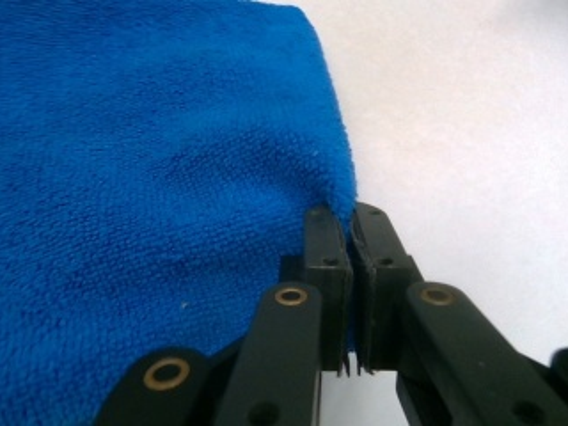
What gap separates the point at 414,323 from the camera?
0.218ft

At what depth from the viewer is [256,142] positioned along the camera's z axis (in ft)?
0.405

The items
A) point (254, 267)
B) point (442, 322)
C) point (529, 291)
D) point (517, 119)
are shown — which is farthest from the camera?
point (517, 119)

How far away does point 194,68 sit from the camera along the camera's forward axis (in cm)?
15.3

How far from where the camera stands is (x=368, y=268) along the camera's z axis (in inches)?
3.14

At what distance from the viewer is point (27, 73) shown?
14.2 cm

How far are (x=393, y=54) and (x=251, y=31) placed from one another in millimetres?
74

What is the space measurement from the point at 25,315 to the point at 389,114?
0.155 meters

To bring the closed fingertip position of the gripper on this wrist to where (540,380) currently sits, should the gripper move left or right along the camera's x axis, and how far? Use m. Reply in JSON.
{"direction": "right", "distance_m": 0.019}

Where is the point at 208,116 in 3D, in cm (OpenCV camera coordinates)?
(-2.6, -3.4, 13.6)

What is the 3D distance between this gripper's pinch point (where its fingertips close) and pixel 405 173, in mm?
67

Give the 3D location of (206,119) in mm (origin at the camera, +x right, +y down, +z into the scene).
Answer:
(-27, -32, 135)

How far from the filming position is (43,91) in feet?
0.457

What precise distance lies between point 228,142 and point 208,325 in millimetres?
58

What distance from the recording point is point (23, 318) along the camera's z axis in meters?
0.095

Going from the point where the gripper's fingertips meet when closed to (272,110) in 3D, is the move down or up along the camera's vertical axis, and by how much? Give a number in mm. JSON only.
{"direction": "up", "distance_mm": 44}

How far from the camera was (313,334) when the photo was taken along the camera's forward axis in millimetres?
62

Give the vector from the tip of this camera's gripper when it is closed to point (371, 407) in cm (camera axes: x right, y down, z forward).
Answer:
(1.3, 5.5, 0.8)

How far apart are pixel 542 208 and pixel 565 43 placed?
125 millimetres

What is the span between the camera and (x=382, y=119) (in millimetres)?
174

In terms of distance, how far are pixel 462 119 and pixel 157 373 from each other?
175 millimetres

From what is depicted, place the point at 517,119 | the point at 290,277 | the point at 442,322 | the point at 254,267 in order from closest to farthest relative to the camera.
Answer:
the point at 442,322 → the point at 290,277 → the point at 254,267 → the point at 517,119

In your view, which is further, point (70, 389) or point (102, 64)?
point (102, 64)

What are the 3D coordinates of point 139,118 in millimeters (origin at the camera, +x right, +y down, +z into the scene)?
(-50, -33, 137)

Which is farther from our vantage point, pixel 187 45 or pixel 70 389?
pixel 187 45

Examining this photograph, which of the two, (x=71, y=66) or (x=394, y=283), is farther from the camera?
(x=71, y=66)

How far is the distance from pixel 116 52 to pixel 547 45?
231 mm
